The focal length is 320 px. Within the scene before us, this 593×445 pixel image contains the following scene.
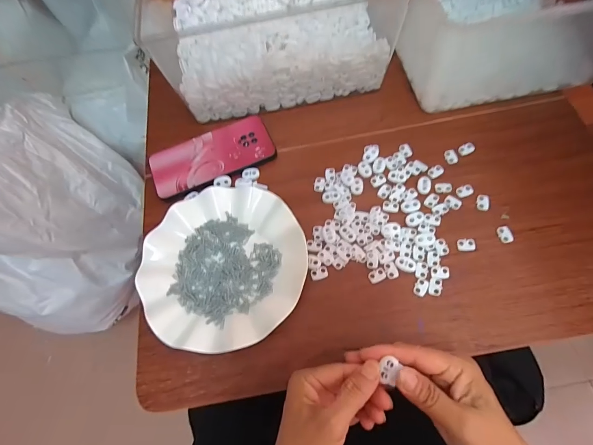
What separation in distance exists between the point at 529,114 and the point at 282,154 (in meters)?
0.320

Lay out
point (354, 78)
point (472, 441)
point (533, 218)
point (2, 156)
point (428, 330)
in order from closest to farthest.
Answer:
point (472, 441) < point (428, 330) < point (533, 218) < point (354, 78) < point (2, 156)

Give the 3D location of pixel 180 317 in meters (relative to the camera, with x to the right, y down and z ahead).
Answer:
(-0.123, 0.101, 0.340)

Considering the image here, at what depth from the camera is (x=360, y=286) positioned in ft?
1.164

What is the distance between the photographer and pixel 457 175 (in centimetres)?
39.9

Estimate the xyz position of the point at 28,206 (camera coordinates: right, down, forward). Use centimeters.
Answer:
(-42.0, -2.5, 50.3)

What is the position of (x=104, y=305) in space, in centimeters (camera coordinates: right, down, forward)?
(-42.2, 18.3, 70.4)

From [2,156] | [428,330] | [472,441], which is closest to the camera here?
[472,441]

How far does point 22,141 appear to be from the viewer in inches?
20.95

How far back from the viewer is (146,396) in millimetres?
323

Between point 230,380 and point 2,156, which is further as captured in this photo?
point 2,156

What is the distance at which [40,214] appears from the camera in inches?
20.50

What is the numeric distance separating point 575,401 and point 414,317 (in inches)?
27.85

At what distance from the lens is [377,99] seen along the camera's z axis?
0.457 metres

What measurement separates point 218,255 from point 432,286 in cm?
24.2

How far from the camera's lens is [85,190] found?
0.593m

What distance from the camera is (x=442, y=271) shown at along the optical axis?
0.350 metres

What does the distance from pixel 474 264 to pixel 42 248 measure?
660 millimetres

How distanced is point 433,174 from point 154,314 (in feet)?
1.185

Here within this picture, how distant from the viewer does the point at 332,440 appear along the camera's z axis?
0.231 metres

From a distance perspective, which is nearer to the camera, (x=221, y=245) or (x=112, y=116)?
(x=221, y=245)

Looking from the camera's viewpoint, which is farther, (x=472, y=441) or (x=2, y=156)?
(x=2, y=156)

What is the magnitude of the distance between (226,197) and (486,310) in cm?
31.7
